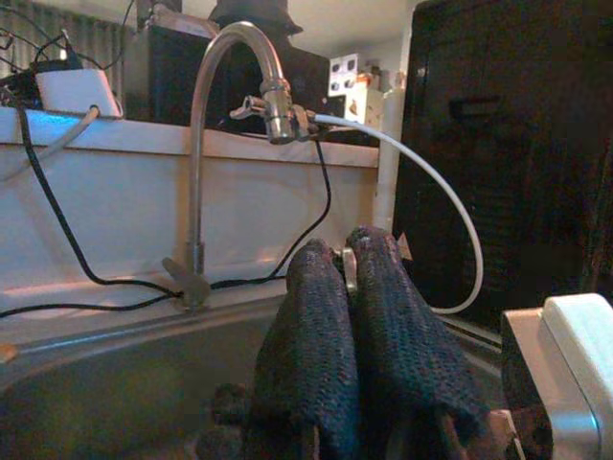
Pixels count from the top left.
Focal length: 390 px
**Camera-wise, pixel (x=593, y=216) or pixel (x=177, y=149), which is closer?
(a) pixel (x=593, y=216) (b) pixel (x=177, y=149)**
a

**Estimate, in the real 3D scene, the distance from pixel (x=172, y=53) to pixel (x=142, y=216).
(a) 36.7 centimetres (b) 10.8 centimetres (c) 16.2 centimetres (d) 24.4 centimetres**
d

**what is distance of the faucet near (x=203, y=82) to the camera
(a) 30.1 centimetres (b) 43.1 centimetres**
b

**Is pixel (x=565, y=106) nearer to the camera than pixel (x=172, y=53), or the other way round?
(a) pixel (x=565, y=106) (b) pixel (x=172, y=53)**
a

**What distance is pixel (x=499, y=112) from the camera at?
(a) 5.4 centimetres (b) 22.7 centimetres (c) 11.1 centimetres (d) 46.6 centimetres**
d

**So how far is pixel (x=593, y=216) from the faucet near (x=203, y=82)?
(a) 45.0 centimetres (b) 23.8 centimetres**
a

